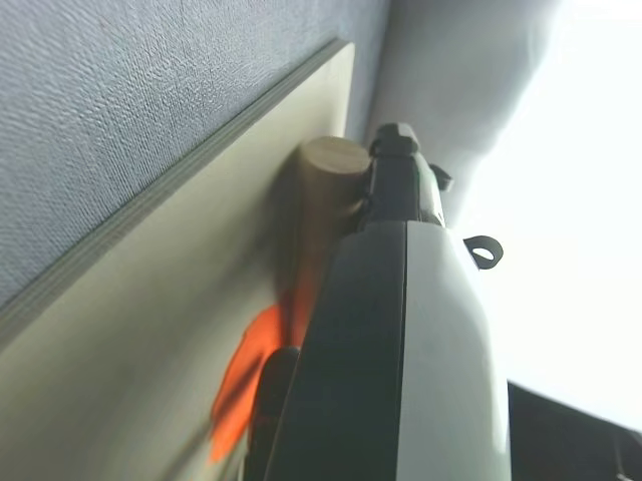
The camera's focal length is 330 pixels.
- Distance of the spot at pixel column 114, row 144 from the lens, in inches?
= 2.4
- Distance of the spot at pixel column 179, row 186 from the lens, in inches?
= 2.9
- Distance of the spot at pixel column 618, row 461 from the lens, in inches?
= 13.3
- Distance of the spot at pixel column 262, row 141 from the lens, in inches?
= 4.0
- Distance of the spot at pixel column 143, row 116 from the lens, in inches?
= 2.5
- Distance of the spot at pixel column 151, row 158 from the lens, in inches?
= 2.8
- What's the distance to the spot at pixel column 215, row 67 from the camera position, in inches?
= 3.1
